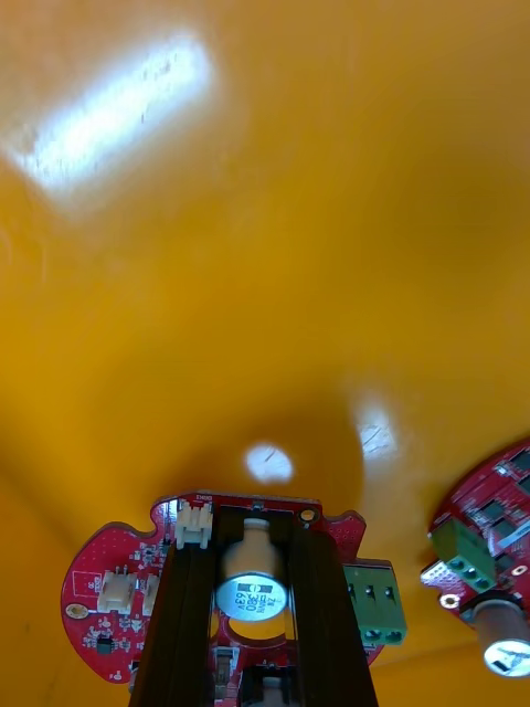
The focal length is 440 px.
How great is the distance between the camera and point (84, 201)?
107mm

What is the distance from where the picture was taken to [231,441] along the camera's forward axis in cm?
13.4

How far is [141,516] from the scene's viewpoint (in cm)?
15.0

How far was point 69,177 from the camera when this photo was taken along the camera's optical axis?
0.342 feet

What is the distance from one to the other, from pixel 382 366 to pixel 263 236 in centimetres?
4.8

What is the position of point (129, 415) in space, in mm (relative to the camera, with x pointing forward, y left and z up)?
(132, 38, -22)

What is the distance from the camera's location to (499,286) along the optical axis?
0.355ft

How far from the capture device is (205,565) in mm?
93

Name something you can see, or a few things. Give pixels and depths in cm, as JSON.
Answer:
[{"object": "round red circuit board", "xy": [104, 576], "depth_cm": 11.3}]

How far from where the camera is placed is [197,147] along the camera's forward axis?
0.327 feet

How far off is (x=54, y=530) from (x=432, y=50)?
0.597 ft

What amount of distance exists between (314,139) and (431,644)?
0.188 m

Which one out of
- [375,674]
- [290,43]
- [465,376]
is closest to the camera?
[290,43]

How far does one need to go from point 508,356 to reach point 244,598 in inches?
3.56

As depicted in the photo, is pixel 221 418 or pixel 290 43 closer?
pixel 290 43

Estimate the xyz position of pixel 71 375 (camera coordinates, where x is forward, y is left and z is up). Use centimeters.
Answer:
(12.8, 5.4, -1.0)

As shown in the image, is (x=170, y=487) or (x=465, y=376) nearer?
(x=465, y=376)

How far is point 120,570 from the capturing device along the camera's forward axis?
11.4 centimetres
